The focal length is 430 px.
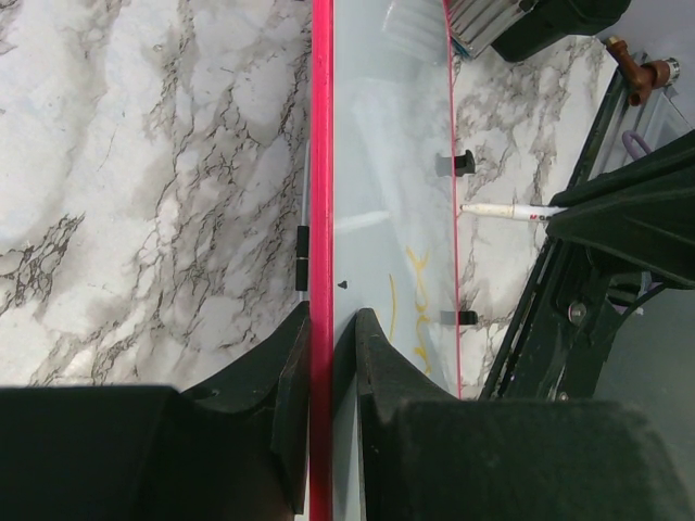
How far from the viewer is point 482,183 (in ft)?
1.48

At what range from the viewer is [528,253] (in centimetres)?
47.3

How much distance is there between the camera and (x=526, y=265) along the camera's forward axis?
47.0 centimetres

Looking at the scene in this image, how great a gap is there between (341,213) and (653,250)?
0.18 meters

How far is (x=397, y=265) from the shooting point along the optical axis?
0.20 meters

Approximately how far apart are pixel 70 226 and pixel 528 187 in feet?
1.45

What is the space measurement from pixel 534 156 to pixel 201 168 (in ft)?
1.22

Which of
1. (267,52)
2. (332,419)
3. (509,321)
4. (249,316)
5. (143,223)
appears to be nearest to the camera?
(332,419)

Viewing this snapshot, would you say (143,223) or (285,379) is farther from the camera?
(143,223)

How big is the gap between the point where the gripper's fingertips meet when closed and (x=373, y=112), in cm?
8.9

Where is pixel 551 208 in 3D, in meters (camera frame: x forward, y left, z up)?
(0.239, -0.113, 0.032)

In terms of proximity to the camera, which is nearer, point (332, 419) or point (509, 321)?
point (332, 419)

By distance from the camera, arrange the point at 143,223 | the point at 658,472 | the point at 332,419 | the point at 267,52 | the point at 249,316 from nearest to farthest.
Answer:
the point at 658,472
the point at 332,419
the point at 143,223
the point at 249,316
the point at 267,52

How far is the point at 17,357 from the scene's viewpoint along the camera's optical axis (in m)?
0.27

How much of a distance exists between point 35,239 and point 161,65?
0.508 ft

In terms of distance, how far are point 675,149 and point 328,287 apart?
0.645 feet

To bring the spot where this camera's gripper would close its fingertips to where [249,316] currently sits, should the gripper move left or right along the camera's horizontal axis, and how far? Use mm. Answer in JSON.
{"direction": "left", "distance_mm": 73}

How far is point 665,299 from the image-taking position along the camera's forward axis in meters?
0.57

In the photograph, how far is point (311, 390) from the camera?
0.12 meters

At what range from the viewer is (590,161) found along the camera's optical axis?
1.748ft

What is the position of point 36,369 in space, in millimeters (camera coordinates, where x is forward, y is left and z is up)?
(270, 201, -67)

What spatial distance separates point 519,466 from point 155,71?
365mm

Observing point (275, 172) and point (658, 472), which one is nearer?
point (658, 472)

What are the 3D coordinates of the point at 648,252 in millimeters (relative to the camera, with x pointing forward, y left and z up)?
(220, -156, 7)

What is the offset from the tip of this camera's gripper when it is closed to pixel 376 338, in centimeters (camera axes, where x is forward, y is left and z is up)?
(-3.9, -1.3, 0.0)

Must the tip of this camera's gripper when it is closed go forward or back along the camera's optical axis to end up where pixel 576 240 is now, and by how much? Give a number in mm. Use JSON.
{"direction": "forward", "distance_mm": 85}

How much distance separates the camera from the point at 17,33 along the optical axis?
282 millimetres
